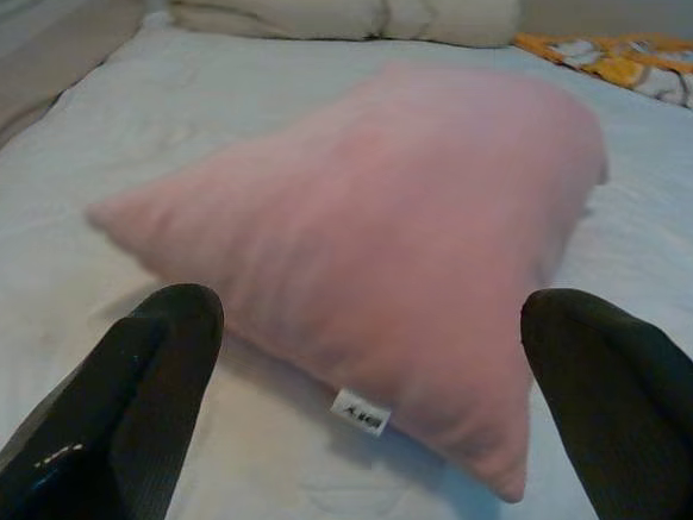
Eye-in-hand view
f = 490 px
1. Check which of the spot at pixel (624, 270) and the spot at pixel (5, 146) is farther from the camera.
the spot at pixel (5, 146)
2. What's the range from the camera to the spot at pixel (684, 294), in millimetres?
435 millimeters
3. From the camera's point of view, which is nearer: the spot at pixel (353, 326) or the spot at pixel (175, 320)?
the spot at pixel (175, 320)
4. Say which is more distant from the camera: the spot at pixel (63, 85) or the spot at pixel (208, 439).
the spot at pixel (63, 85)
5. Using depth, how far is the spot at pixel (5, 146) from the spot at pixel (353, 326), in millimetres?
535 millimeters
